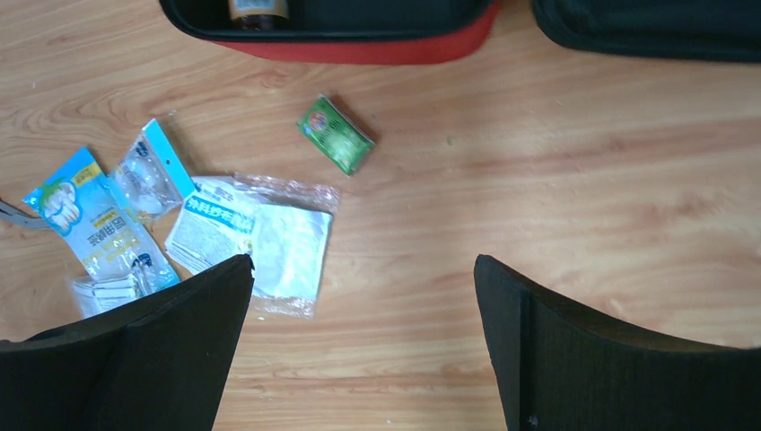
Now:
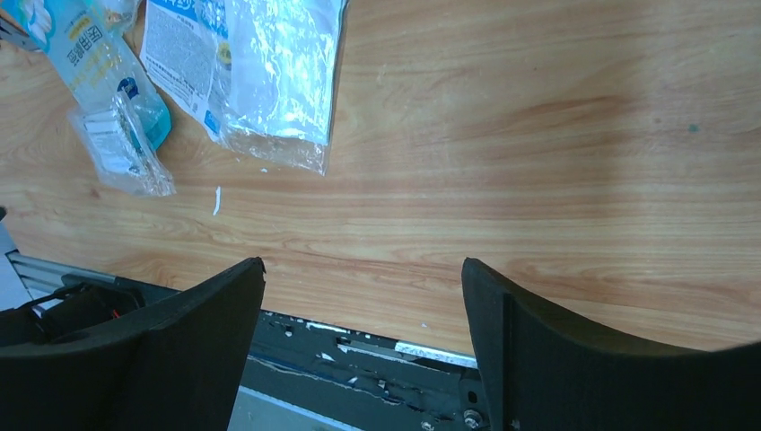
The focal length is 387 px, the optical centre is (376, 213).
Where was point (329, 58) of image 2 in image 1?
[321, 248]
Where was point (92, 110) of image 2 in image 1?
[104, 280]
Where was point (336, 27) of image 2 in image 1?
[325, 231]
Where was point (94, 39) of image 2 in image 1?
[118, 226]
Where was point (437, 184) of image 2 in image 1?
[393, 321]
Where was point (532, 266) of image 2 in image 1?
[456, 367]
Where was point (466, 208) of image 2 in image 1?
[412, 335]
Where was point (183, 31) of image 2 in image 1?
[210, 229]
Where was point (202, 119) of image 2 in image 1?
hidden
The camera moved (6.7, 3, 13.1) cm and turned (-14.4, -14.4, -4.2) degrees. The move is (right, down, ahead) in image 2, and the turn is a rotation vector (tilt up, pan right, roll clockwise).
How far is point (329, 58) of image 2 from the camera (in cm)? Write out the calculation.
In image 1: (321, 248)
Lens distortion: small
Corrected for the turn = (321, 248) rotated by (14.4, 14.4, 4.2) degrees = (420, 149)
Shift in x = 420 - 329 = 91 px
Pixels from centre = 420 - 376 = 44 px
Depth = (focal length * move right - pixels from centre * move ahead) / shift = (387 * 6.7 - 44 * 13.1) / 91 = (2592.9 - 576.4) / 91 = 2016.5 / 91 = 22.2 cm
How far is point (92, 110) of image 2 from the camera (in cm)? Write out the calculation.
In image 1: (104, 280)
Lens distortion: small
Corrected for the turn = (104, 280) rotated by (14.4, 14.4, 4.2) degrees = (231, 165)
Shift in x = 231 - 92 = 139 px
Pixels from centre = 231 - 376 = -145 px
Depth = (focal length * move right - pixels from centre * move ahead) / shift = (387 * 6.7 - (-145) * 13.1) / 139 = (2592.9 - (-1899.5)) / 139 = 4492.4 / 139 = 32.3 cm
